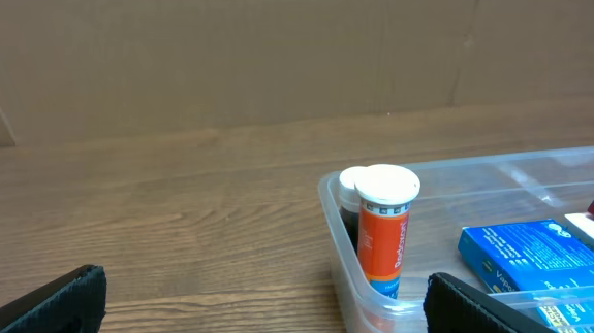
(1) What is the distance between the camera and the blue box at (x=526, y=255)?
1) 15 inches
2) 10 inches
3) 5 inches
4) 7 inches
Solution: 2
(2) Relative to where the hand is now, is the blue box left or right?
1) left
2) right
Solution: 2
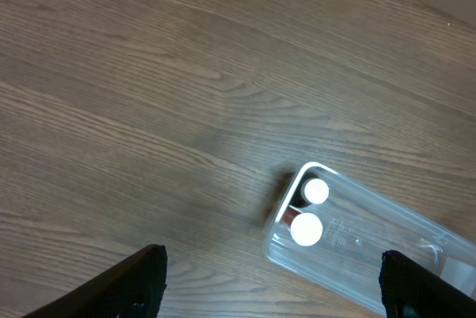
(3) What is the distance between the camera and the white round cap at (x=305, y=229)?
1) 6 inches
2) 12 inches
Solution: 2
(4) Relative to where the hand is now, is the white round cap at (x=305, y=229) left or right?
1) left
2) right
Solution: 2
